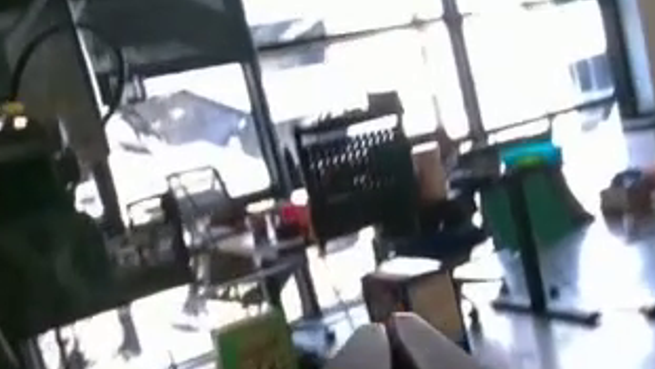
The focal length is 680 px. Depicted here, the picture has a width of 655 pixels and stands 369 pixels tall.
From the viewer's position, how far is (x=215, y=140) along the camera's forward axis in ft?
12.886

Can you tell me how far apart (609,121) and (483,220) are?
2.012 metres

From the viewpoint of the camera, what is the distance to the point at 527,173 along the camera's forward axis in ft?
10.635

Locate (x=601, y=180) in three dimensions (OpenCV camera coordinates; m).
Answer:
(1.998, -0.025, 5.010)

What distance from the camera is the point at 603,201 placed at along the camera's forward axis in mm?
4652

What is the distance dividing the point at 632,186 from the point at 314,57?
233.9 centimetres

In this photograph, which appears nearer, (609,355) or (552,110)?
(609,355)

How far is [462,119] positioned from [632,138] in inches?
52.05

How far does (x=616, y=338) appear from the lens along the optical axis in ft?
9.215

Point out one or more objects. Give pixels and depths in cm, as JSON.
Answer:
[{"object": "green box", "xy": [255, 367], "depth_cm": 65.7}]

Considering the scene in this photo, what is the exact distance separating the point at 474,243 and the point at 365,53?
1599 millimetres

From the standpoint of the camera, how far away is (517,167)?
3.211 metres

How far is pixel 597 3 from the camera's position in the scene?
5.182m

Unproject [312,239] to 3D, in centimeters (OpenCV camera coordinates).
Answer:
(-5.6, 20.5, 252.1)

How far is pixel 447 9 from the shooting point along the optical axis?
4.655 metres

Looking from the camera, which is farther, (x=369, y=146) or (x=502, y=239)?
(x=502, y=239)

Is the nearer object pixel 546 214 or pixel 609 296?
pixel 609 296

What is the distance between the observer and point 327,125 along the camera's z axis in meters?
2.565
